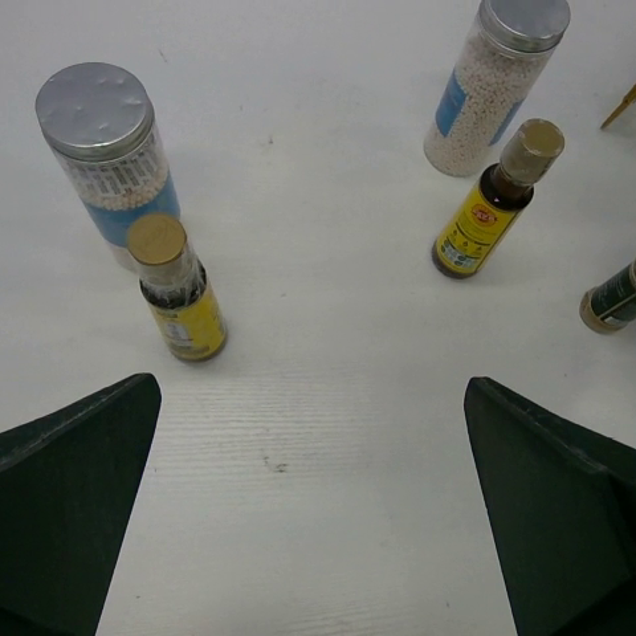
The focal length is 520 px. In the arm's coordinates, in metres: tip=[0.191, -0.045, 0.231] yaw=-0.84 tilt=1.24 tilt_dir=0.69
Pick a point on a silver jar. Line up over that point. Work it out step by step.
Silver jar: at (93, 106)
Going straight down, the gripper lands at: (286, 462)
Gap right in the picture ≈ -0.110 m
Gap up in the picture ≈ 0.162 m
Picture right, in the arm's axes = (cos(yaw), sin(yaw)) = (cos(-0.84), sin(-0.84)) = (0.667, -0.745)
Picture up, in the arm's axes = (-sin(yaw), cos(yaw)) = (0.745, 0.667)
Move = gap right × picture right + gap up × picture up = -0.110 × (0.667, -0.745) + 0.162 × (0.745, 0.667) = (0.047, 0.190) m
Target = tip + move = (0.191, -0.045) + (0.047, 0.190) = (0.238, 0.145) m
Distance to move = √(0.047² + 0.190²) = 0.196 m
Lined up before the move (within 0.02 m)? 0.196 ≥ 0.02, so no
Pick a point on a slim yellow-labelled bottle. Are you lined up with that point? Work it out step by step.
Slim yellow-labelled bottle: at (502, 192)
Going straight down, the gripper lands at: (286, 462)
Gap right in the picture ≈ 0.126 m
Gap up in the picture ≈ 0.154 m
Picture right, in the arm's axes = (cos(yaw), sin(yaw)) = (cos(-0.84), sin(-0.84)) = (0.667, -0.745)
Picture up, in the arm's axes = (-sin(yaw), cos(yaw)) = (0.745, 0.667)
Move = gap right × picture right + gap up × picture up = 0.126 × (0.667, -0.745) + 0.154 × (0.745, 0.667) = (0.199, 0.009) m
Target = tip + move = (0.191, -0.045) + (0.199, 0.009) = (0.390, -0.036) m
Distance to move = √(0.199² + 0.009²) = 0.199 m
Lined up (within 0.02 m)? 0.199 ≥ 0.02, so no
